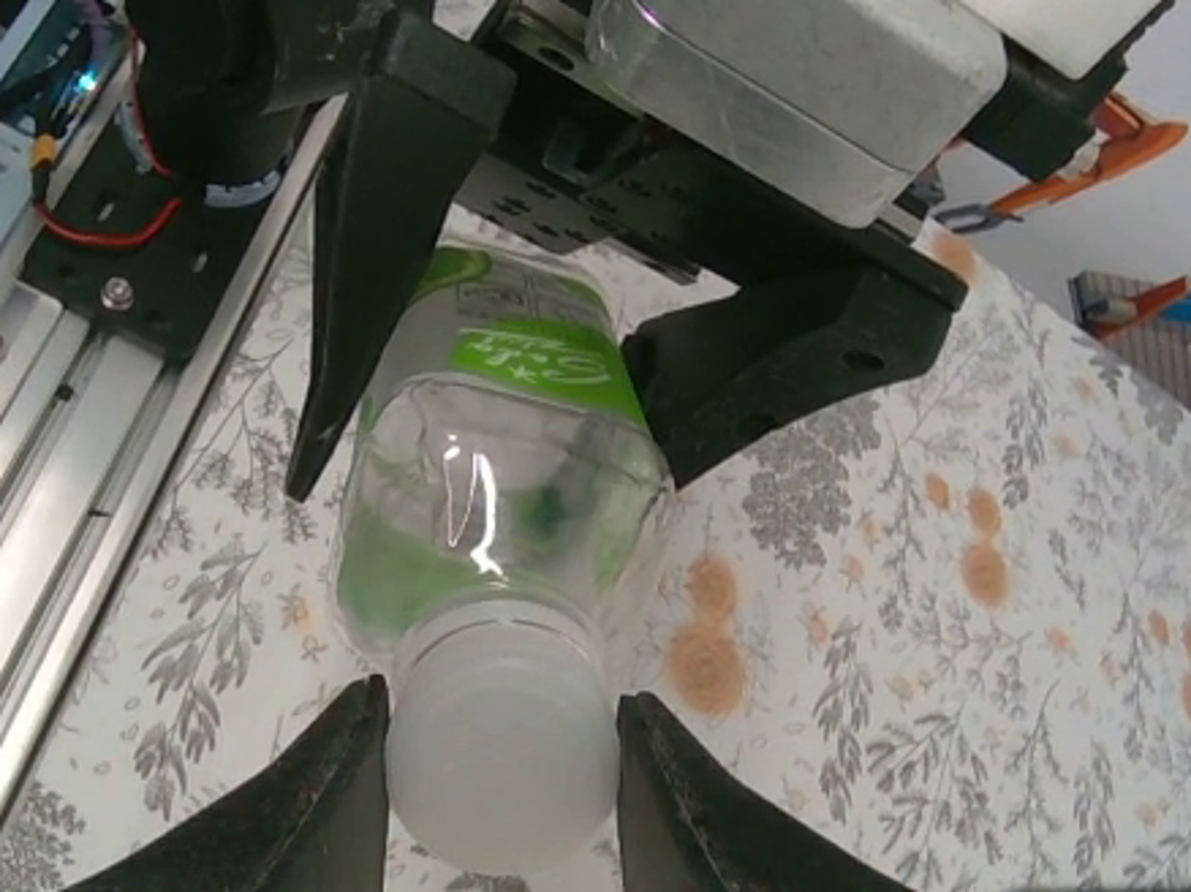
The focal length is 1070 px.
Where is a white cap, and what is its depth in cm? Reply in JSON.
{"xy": [504, 751], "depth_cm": 13.9}
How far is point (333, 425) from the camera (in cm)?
22.9
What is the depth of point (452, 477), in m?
0.182
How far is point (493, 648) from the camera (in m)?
0.141
